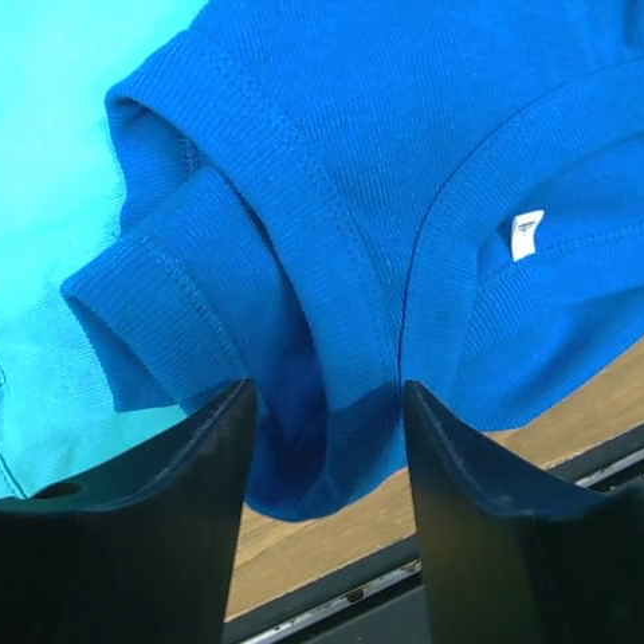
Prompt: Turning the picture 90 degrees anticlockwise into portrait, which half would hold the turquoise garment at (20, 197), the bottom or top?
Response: bottom

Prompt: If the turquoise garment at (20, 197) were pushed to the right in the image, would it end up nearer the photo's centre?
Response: yes

